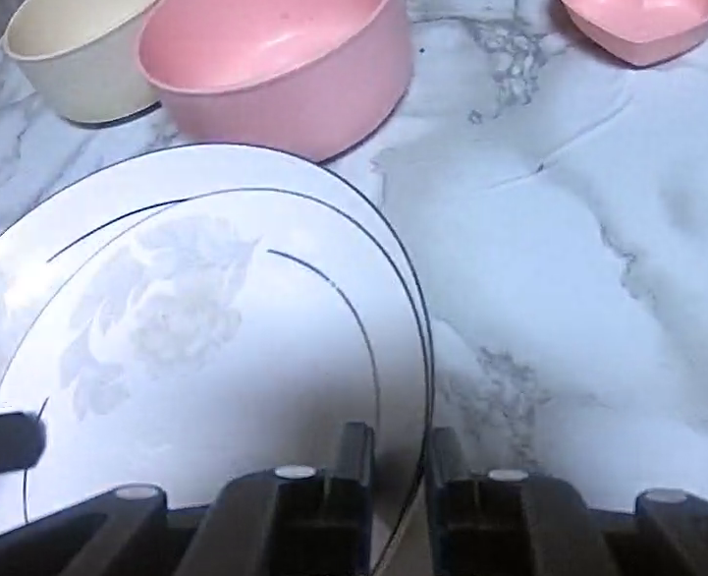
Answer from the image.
From where this photo was taken, how far away is the spot at [283, 400]?
A: 21.0 cm
B: 45.7 cm
A
Please compare the spot at [114, 281] and the spot at [504, 435] and say which is nearer to the camera.
A: the spot at [504, 435]
B: the spot at [114, 281]
A
i need the depth for the spot at [184, 280]
A: 25.2 cm
B: 44.6 cm
A
Which is nearer to the camera, would you say: the spot at [621, 231] or the spot at [194, 25]?
A: the spot at [621, 231]
B: the spot at [194, 25]
A
What distance is the spot at [156, 316] from the camera at?
A: 15.8 cm
B: 25.1 cm
B
If I drew a straight line from the spot at [156, 316] to the spot at [194, 25], how long would it be?
A: 14.3 cm
B: 41.2 cm
C: 24.2 cm
D: 70.1 cm
A
